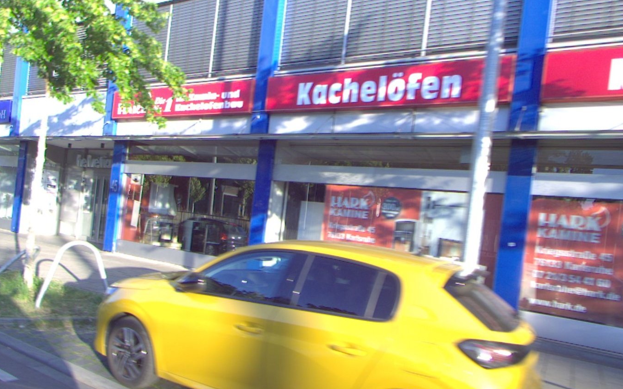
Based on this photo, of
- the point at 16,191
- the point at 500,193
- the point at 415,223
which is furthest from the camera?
the point at 16,191

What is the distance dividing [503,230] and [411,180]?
1.81 metres

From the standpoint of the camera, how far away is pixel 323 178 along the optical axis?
938 centimetres

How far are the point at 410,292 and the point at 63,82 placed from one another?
626 centimetres

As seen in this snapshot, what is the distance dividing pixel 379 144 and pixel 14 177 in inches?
565

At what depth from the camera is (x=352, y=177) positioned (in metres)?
9.05

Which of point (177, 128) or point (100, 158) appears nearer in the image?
point (177, 128)

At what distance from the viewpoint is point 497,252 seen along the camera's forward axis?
7611mm

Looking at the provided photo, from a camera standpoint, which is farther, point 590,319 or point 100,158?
point 100,158

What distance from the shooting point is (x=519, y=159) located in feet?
24.5

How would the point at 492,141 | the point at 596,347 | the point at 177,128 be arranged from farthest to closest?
the point at 177,128, the point at 596,347, the point at 492,141

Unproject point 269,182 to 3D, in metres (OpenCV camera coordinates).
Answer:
(-0.92, -0.25, 9.95)

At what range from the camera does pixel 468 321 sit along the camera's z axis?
2791mm

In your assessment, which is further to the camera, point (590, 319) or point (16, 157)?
point (16, 157)

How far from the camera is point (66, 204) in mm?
16106

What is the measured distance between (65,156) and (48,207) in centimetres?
188

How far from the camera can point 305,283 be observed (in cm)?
316

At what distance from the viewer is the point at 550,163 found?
877 cm

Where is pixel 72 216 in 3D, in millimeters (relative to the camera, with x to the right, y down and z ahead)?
(-8470, 762, 15849)

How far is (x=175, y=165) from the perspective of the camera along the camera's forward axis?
1166 cm

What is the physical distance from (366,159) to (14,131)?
11.9 m

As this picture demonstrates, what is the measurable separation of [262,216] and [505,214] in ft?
16.0

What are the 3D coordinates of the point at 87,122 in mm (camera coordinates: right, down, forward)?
(-6451, -1989, 13119)
